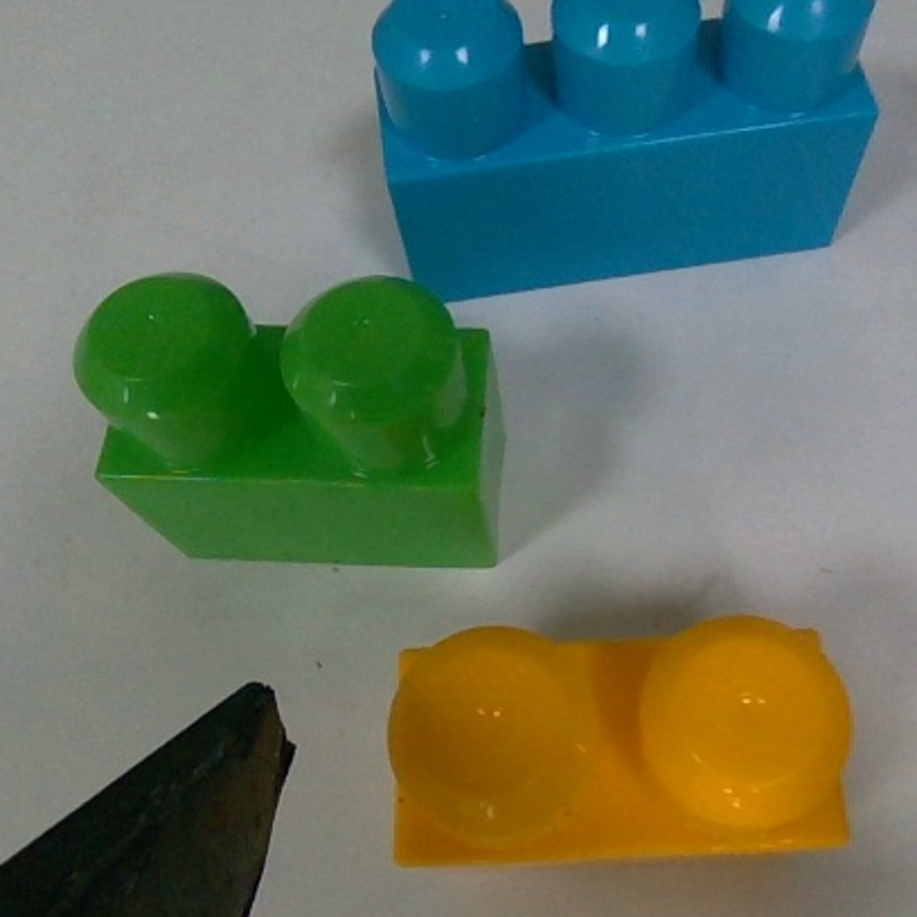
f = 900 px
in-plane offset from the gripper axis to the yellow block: left by 0.2cm; down by 1.7cm
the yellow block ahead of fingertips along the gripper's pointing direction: 1.4cm
